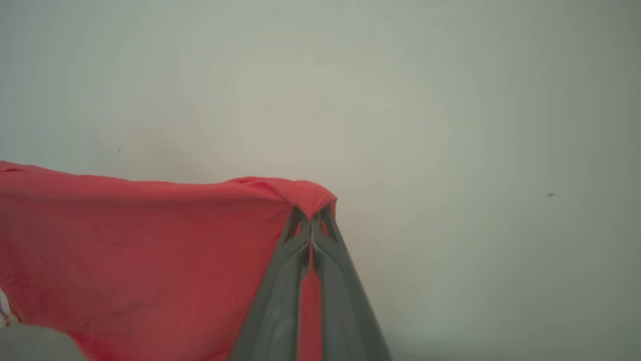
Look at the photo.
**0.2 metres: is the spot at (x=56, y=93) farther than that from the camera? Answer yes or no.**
Yes.

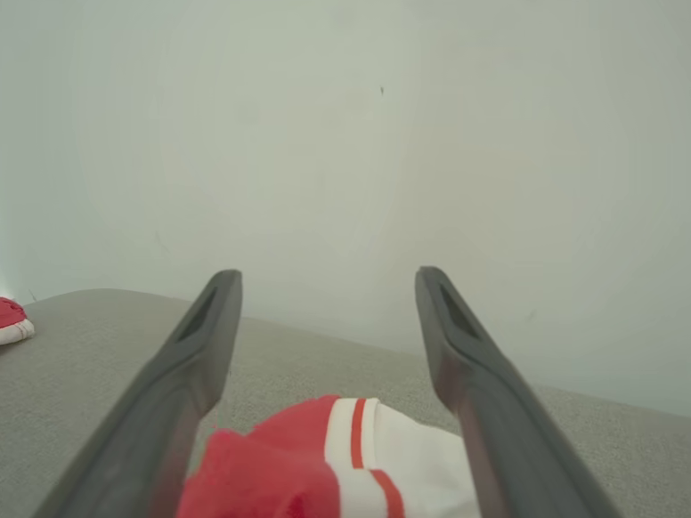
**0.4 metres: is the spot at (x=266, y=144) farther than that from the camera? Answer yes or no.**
Yes.

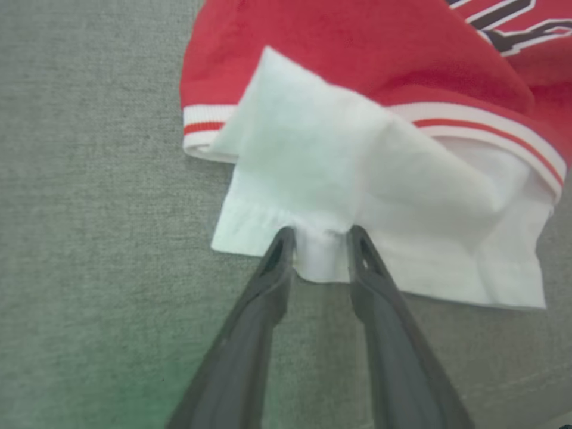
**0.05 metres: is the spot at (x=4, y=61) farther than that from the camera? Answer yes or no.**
Yes.

